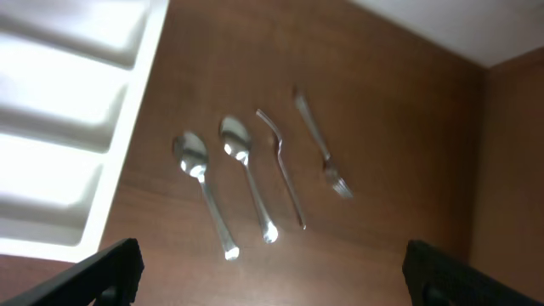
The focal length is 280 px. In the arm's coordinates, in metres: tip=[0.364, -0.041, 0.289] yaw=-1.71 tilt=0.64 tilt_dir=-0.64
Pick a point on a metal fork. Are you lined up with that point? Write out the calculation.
Metal fork: pixel (335, 179)
Where the gripper would land if lowered straight down: (196, 202)
Gap right in the picture ≈ 0.216 m
Gap up in the picture ≈ 0.033 m
Picture right, in the arm's axes = (cos(yaw), sin(yaw)) = (cos(-1.71), sin(-1.71)) = (-0.139, -0.990)
Picture up, in the arm's axes = (-sin(yaw), cos(yaw)) = (0.990, -0.139)
Move = gap right × picture right + gap up × picture up = 0.216 × (-0.139, -0.990) + 0.033 × (0.990, -0.139) = (0.003, -0.218) m
Goal = tip + move = (0.364, -0.041) + (0.003, -0.218) = (0.367, -0.259) m
Distance to move = √(0.003² + (-0.218)²) = 0.218 m
Lined up (within 0.02 m)? 0.218 ≥ 0.02, so no
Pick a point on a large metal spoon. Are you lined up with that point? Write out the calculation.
Large metal spoon: pixel (189, 147)
Where the gripper would land if lowered straight down: (196, 202)
Gap right in the picture ≈ -0.012 m
Gap up in the picture ≈ 0.076 m
Picture right, in the arm's axes = (cos(yaw), sin(yaw)) = (cos(-1.71), sin(-1.71)) = (-0.139, -0.990)
Picture up, in the arm's axes = (-sin(yaw), cos(yaw)) = (0.990, -0.139)
Move = gap right × picture right + gap up × picture up = -0.012 × (-0.139, -0.990) + 0.076 × (0.990, -0.139) = (0.077, 0.001) m
Goal = tip + move = (0.364, -0.041) + (0.077, 0.001) = (0.441, -0.040) m
Distance to move = √(0.077² + 0.001²) = 0.077 m
Lined up (within 0.02 m)? 0.077 ≥ 0.02, so no
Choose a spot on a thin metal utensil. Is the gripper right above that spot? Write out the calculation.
Thin metal utensil: pixel (259, 113)
Where the gripper would land if lowered straight down: (196, 202)
Gap right in the picture ≈ 0.087 m
Gap up in the picture ≈ 0.132 m
Picture right, in the arm's axes = (cos(yaw), sin(yaw)) = (cos(-1.71), sin(-1.71)) = (-0.139, -0.990)
Picture up, in the arm's axes = (-sin(yaw), cos(yaw)) = (0.990, -0.139)
Move = gap right × picture right + gap up × picture up = 0.087 × (-0.139, -0.990) + 0.132 × (0.990, -0.139) = (0.119, -0.104) m
Goal = tip + move = (0.364, -0.041) + (0.119, -0.104) = (0.483, -0.145) m
Distance to move = √(0.119² + (-0.104)²) = 0.158 m
Lined up (within 0.02 m)? 0.158 ≥ 0.02, so no
